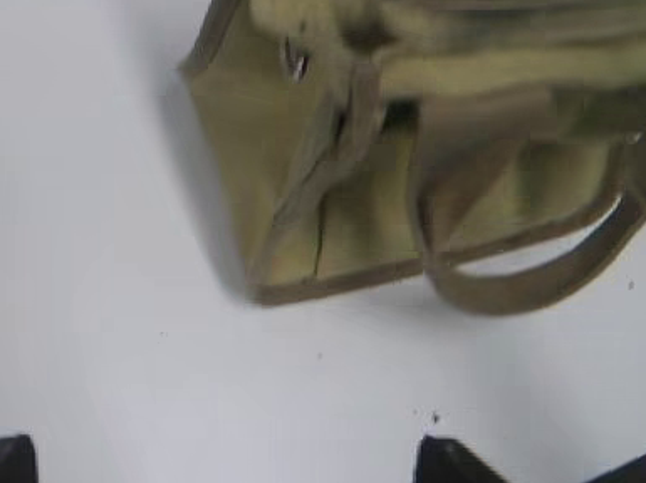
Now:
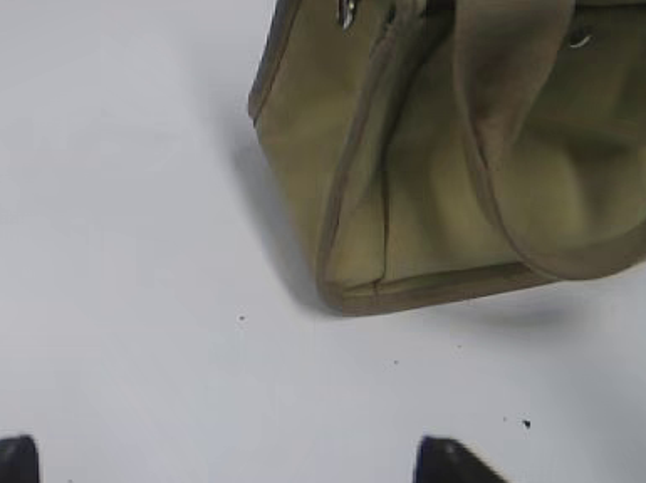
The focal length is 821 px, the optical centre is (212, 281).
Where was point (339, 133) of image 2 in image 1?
[278, 137]
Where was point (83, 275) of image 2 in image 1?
[6, 269]
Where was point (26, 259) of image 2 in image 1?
out of view
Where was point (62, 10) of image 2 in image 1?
out of view
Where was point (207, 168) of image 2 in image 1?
[137, 115]
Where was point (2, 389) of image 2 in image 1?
out of view
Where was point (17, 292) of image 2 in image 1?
out of view
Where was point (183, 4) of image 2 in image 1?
out of view
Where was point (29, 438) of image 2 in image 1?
on the gripper
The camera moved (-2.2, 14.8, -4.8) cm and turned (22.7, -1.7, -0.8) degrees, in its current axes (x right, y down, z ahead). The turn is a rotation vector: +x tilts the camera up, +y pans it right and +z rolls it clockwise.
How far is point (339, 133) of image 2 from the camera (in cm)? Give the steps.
Match in image 1: (278, 137)
Lens distortion: small
With the camera's turn undone = (278, 137) rotated by (-22.7, 1.7, 0.8) degrees = (303, 468)
Shift in y = 468 − 133 = 335 px
Pixels from centre = 468 − 281 = 187 px
Depth = (focal length × move down − pixels from centre × move ahead) ÷ shift = (821 × 14.8 − 187 × (-4.8)) ÷ 335 = (12150.8 − (-897.6)) ÷ 335 = 13048.4 ÷ 335 = 39.0 cm
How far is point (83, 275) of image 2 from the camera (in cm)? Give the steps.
Match in image 1: (6, 269)
Lens distortion: small
With the camera's turn undone = (6, 269) rotated by (-22.7, 1.7, 0.8) degrees = (15, 606)
Shift in y = 606 − 275 = 331 px
Pixels from centre = 606 − 281 = 325 px
Depth = (focal length × move down − pixels from centre × move ahead) ÷ shift = (821 × 14.8 − 325 × (-4.8)) ÷ 331 = (12150.8 − (-1560)) ÷ 331 = 13710.8 ÷ 331 = 41.4 cm
